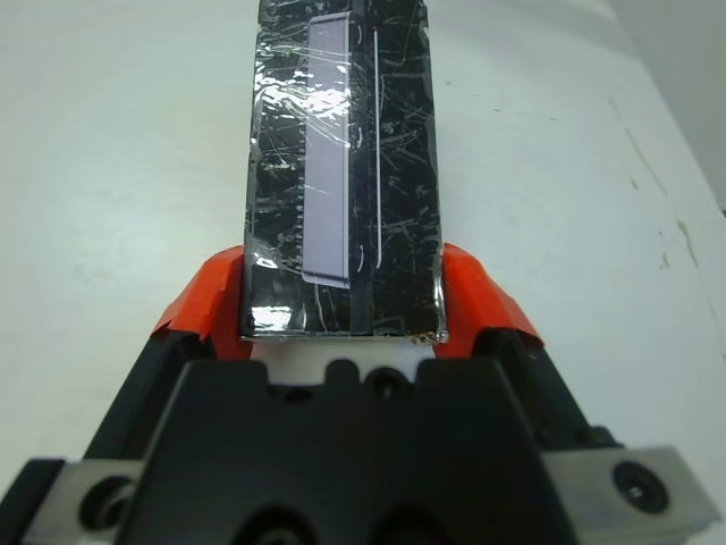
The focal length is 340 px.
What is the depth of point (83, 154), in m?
0.15
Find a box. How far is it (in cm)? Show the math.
Position in the image: (344, 226)
Edges: (248, 170), (436, 170)
Apparent span = 436 - 248 = 188 px
Actual span ≈ 6.2 cm
Depth = focal length * actual span / apparent span = 340 * 6.2 / 188 = 11.2 cm
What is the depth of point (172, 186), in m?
0.15
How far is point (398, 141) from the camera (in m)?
0.11
